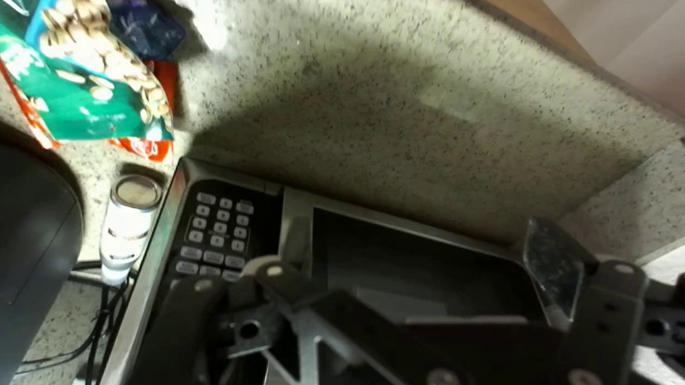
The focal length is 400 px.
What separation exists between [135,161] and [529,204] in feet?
1.586

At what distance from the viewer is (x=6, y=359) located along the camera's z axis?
1.345ft

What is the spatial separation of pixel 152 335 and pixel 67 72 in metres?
0.335

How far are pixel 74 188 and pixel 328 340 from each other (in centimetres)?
50.2

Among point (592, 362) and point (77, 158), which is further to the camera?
point (77, 158)

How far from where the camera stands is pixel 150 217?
45.2 cm

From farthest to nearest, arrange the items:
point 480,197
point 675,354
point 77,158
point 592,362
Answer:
1. point 480,197
2. point 77,158
3. point 675,354
4. point 592,362

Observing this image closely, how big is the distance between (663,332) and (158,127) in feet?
1.139

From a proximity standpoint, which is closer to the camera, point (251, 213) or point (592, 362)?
point (592, 362)

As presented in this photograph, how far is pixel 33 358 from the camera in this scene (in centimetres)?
53.7

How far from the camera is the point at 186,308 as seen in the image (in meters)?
0.098

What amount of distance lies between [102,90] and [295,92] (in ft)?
0.542

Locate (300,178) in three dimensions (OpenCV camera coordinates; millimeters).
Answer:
(-50, -17, 472)

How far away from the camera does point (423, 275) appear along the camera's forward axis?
0.467m

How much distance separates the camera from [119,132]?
14.12 inches

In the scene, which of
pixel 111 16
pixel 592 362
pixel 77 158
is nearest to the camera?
pixel 592 362

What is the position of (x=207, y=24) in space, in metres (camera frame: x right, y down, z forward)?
(-0.114, -0.143, 0.340)

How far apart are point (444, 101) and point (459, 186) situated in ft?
0.431

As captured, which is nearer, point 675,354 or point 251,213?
point 675,354

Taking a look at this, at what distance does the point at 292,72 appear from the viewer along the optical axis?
14.66 inches

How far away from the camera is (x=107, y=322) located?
0.580 meters

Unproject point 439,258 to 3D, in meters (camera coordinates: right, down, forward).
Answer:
(0.120, 0.082, 0.495)

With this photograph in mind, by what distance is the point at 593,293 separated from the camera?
0.098 meters
